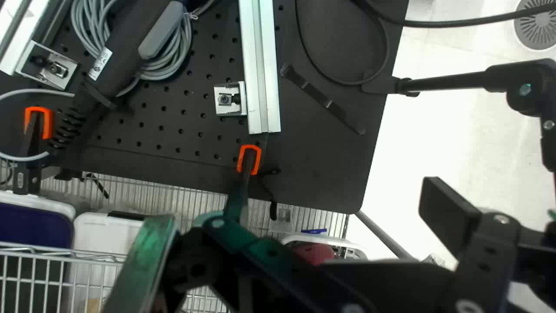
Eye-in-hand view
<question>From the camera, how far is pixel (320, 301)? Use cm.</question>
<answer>7.3 cm</answer>
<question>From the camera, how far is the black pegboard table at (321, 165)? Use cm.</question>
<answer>45.0 cm</answer>
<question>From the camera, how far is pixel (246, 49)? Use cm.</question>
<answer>40.1 cm</answer>
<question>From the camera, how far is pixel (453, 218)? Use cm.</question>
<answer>13.4 cm</answer>
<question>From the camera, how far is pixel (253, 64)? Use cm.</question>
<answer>40.8 cm</answer>
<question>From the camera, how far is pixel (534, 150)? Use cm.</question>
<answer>126.2 cm</answer>
